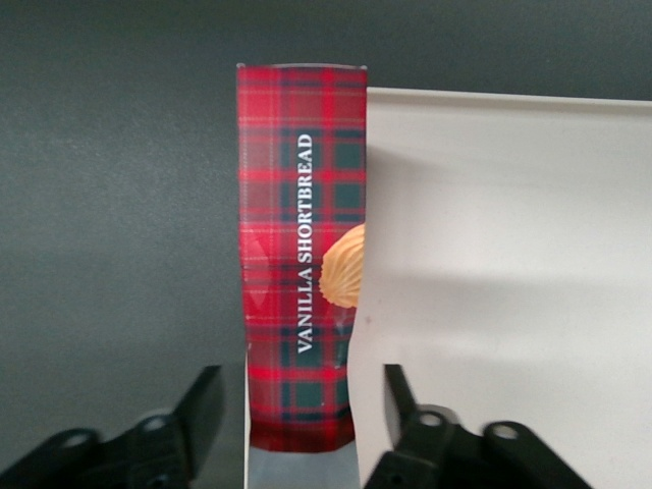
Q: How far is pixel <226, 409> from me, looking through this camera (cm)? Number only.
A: 23.1
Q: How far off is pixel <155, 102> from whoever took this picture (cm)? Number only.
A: 22.1
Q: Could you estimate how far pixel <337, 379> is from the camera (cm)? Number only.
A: 12.4
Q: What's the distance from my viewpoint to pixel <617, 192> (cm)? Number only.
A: 23.8
